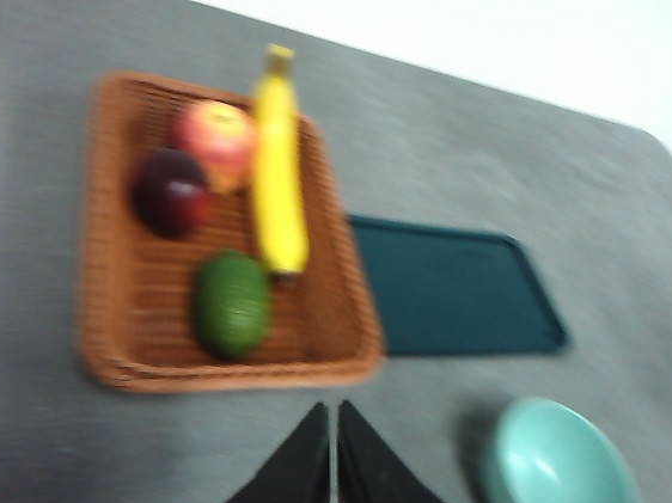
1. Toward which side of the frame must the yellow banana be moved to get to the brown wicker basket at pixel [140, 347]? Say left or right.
left
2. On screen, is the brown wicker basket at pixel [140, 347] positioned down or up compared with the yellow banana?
down
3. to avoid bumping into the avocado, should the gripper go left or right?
right
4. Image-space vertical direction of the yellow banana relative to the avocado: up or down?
up
